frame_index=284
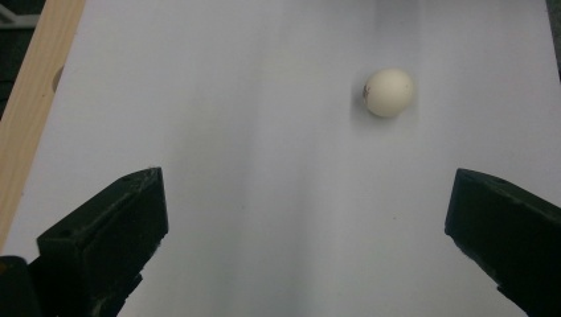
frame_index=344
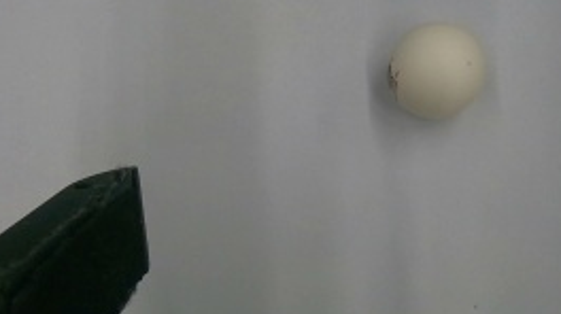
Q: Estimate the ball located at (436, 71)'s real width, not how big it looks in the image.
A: about 1.5 inches
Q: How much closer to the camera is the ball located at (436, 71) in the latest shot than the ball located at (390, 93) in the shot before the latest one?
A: 1.8 inches
